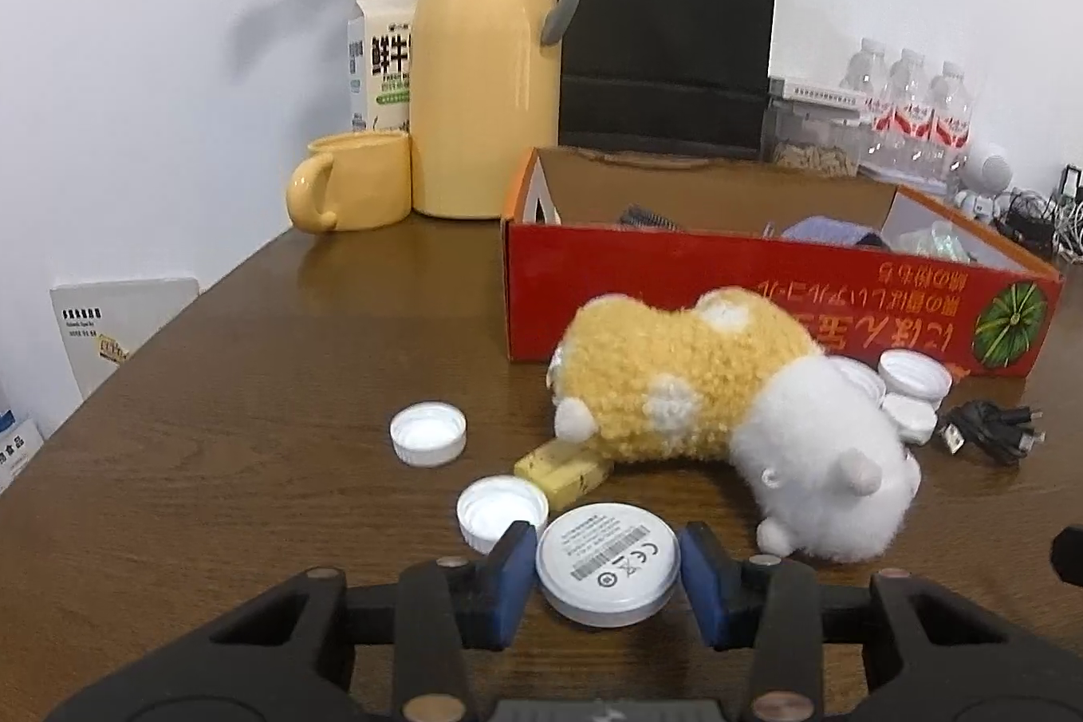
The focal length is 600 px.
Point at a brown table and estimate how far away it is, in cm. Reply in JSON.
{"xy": [256, 368], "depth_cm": 27.4}
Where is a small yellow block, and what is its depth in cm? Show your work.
Pixel: (563, 473)
Edge pixels: (539, 446), (587, 494)
Span in the image = sqrt((587 - 539)**2 + (494 - 446)**2) = 68 px
True span ~ 2.4 cm
Distance = focal length * true span / span in the image = 600 * 2.4 / 68 = 21.2 cm
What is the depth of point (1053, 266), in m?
0.622
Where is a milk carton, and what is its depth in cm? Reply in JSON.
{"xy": [383, 57], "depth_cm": 49.1}
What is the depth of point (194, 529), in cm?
17.5
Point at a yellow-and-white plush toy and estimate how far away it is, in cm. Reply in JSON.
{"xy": [718, 416], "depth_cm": 20.1}
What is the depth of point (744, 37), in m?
0.545
